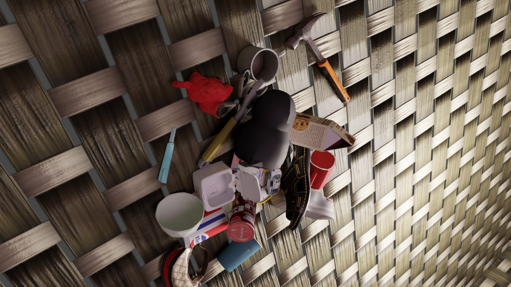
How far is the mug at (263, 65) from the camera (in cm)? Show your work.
Opposite edges: (238, 53), (278, 69)
Physical size: about 10.5 cm
Size in pixels = sqrt((278 - 238)^2 + (69 - 53)^2) = 43 px
Focal length: about 370 px
Distance = focal length * physical size / size in pixels = 370 * 10.5 / 43 = 90.3 cm
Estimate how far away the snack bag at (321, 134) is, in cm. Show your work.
Opposite edges: (290, 128), (354, 143)
Physical size: about 17.5 cm
Size in pixels = sqrt((354 - 290)^2 + (143 - 128)^2) = 66 px
Distance = focal length * physical size / size in pixels = 370 * 17.5 / 66 = 98.1 cm
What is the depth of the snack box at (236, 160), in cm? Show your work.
Opposite edges: (250, 116), (234, 171)
Physical size: about 15.1 cm
Size in pixels = sqrt((250 - 234)^2 + (171 - 116)^2) = 57 px
Distance = focal length * physical size / size in pixels = 370 * 15.1 / 57 = 98.0 cm
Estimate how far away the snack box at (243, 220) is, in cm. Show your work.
Opposite edges: (247, 199), (238, 242)
Physical size: about 11.6 cm
Size in pixels = sqrt((247 - 238)^2 + (242 - 199)^2) = 44 px
Distance = focal length * physical size / size in pixels = 370 * 11.6 / 44 = 97.5 cm
